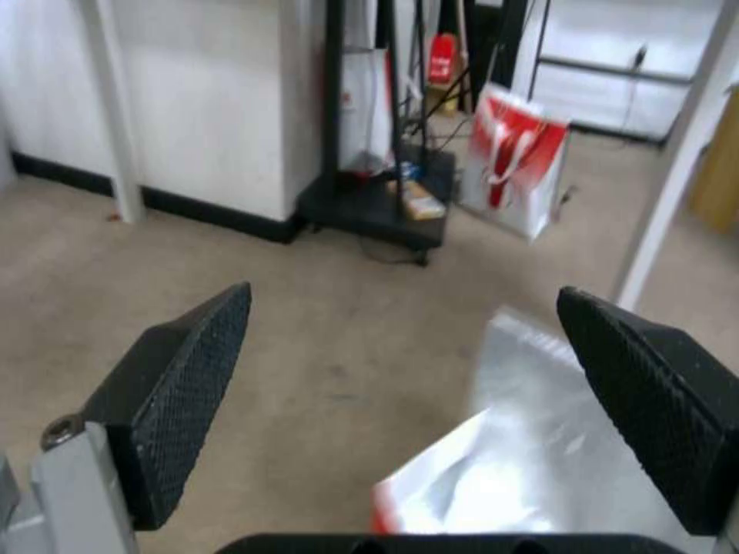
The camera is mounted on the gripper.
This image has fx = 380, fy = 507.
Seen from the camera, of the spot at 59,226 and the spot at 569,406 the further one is the spot at 59,226.
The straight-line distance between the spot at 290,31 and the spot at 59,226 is 72.0 centimetres.
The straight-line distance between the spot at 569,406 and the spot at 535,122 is 99.2 centimetres.
